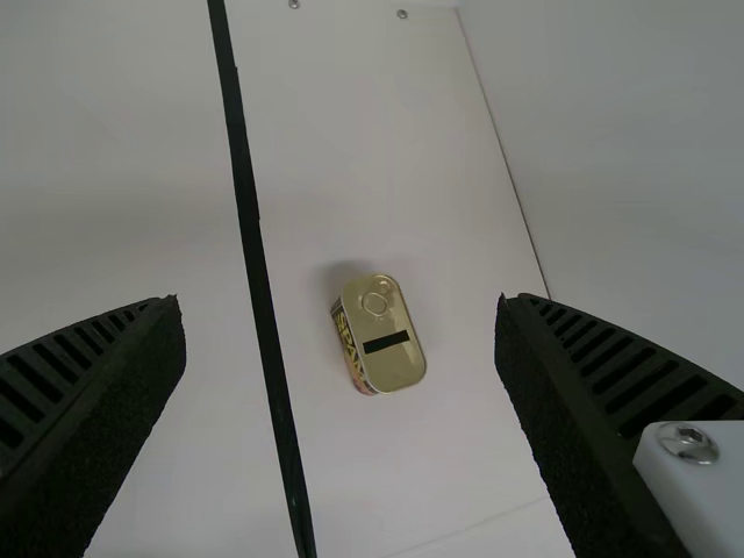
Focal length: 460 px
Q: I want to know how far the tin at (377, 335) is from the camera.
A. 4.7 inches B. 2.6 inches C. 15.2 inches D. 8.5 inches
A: C
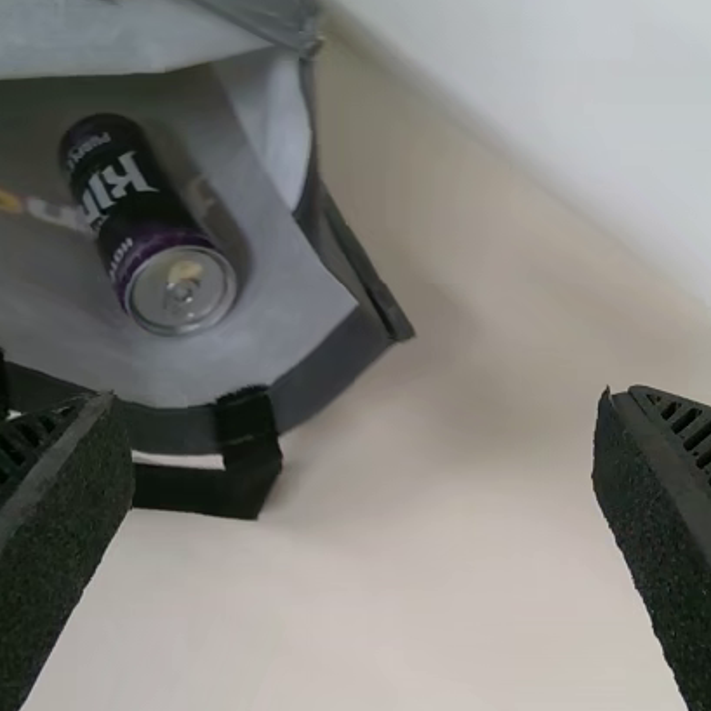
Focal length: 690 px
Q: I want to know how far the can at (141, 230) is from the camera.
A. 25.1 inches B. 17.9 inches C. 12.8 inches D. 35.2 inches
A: C
